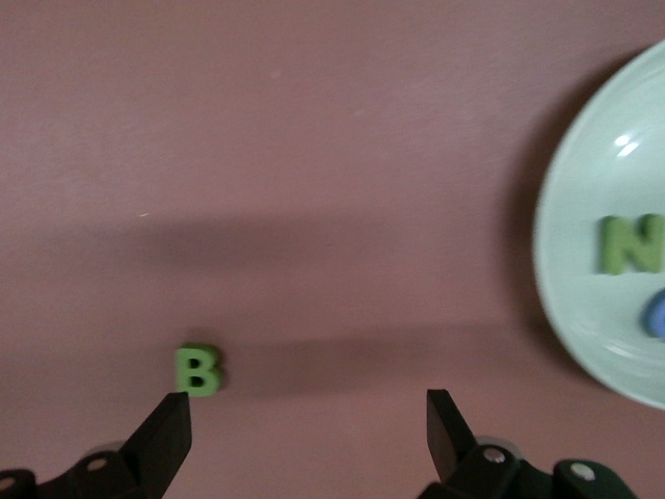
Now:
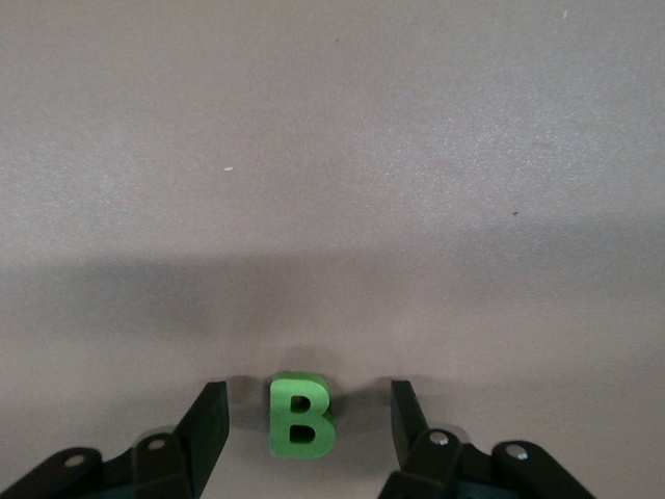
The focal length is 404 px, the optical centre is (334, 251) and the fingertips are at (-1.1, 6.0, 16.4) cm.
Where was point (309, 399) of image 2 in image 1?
[200, 361]
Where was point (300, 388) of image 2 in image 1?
[194, 353]
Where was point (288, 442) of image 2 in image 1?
[187, 386]
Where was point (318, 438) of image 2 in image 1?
[207, 384]
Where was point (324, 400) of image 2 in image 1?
[210, 361]
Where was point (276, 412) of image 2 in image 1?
[179, 368]
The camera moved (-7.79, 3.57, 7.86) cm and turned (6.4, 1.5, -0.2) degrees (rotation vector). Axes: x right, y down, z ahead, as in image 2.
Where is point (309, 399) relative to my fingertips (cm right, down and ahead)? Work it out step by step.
Same point in image 1: (200, 361)
Lens distortion: small
Corrected for the turn = (200, 361) rotated by (-6.4, -1.5, 0.2) degrees = (182, 412)
Disparity in x = 182 - 309 = -127 px
Pixels from centre = 182 - 334 = -152 px
Depth = (focal length * move right - pixels from centre * move ahead) / disparity = (404 * (-7.79) - (-152) * 7.86) / (-127) = (-3147.16 - (-1194.72)) / (-127) = -1952.44 / (-127) = 15.4 cm
Right of the camera = (x - centre x) * depth / focal length = (309 - 334) * 15.4 / 404 = -1.0 cm
Down from the camera = (y - centre y) * depth / focal length = (399 - 251) * 15.4 / 404 = 5.6 cm
From the fingertips = (right, down, depth) - fingertips = (-1.0, 5.6, 15.4) - (-1.1, 6.0, 16.4) = (0.1, -0.4, -1.0) cm
Would the fingertips close on that exact spot? yes
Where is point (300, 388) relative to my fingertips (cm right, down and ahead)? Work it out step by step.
Same point in image 1: (194, 353)
Lens distortion: small
Corrected for the turn = (194, 353) rotated by (-6.4, -1.5, 0.2) degrees = (176, 403)
Disparity in x = 176 - 300 = -124 px
Pixels from centre = 176 - 334 = -158 px
Depth = (focal length * move right - pixels from centre * move ahead) / disparity = (404 * (-7.79) - (-158) * 7.86) / (-124) = (-3147.16 - (-1241.88)) / (-124) = -1905.28 / (-124) = 15.4 cm
Right of the camera = (x - centre x) * depth / focal length = (300 - 334) * 15.4 / 404 = -1.3 cm
Down from the camera = (y - centre y) * depth / focal length = (388 - 251) * 15.4 / 404 = 5.2 cm
From the fingertips = (right, down, depth) - fingertips = (-1.3, 5.2, 15.4) - (-1.1, 6.0, 16.4) = (-0.2, -0.8, -1.0) cm
Would the fingertips close on that exact spot? yes
